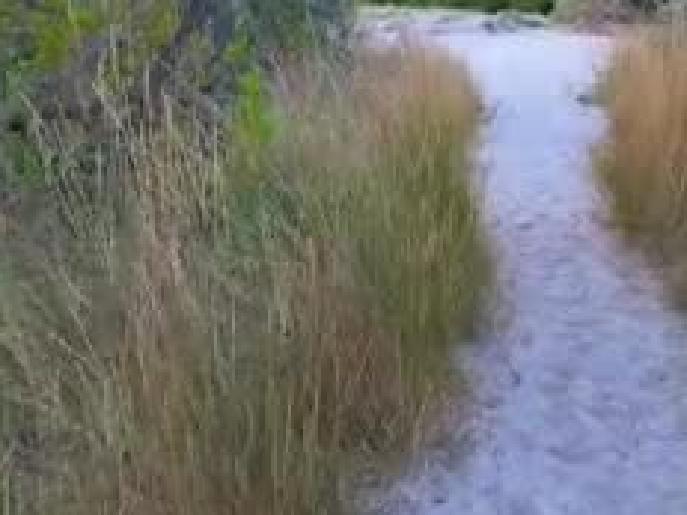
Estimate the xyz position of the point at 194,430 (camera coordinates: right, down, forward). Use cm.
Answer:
(-34, 40, 304)

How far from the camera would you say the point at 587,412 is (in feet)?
14.3

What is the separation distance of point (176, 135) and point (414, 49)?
792 centimetres

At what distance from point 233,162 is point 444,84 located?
4.40 m

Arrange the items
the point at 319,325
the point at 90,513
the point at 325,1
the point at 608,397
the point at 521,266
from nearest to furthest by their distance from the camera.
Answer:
1. the point at 90,513
2. the point at 319,325
3. the point at 608,397
4. the point at 521,266
5. the point at 325,1

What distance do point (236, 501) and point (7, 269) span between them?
1.05m

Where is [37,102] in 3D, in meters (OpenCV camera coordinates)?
(-1.23, -0.62, 5.27)

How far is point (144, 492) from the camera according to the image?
9.19ft

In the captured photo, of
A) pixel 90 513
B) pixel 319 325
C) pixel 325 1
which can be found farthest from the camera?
pixel 325 1

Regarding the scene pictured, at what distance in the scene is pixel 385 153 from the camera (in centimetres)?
573

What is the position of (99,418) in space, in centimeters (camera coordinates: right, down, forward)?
(-53, 35, 282)

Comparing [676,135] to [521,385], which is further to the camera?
[676,135]

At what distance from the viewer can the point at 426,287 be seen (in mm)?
4527

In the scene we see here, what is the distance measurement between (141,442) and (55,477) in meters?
0.20

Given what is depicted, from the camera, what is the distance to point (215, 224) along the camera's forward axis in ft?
13.2

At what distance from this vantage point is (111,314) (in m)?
3.43

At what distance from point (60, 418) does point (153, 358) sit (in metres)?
0.31

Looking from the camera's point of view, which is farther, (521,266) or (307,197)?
(521,266)

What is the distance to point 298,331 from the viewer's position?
361cm

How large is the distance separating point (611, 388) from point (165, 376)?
200 cm

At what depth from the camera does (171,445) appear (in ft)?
9.51

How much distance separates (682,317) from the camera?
5.21m

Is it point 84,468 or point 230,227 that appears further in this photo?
point 230,227
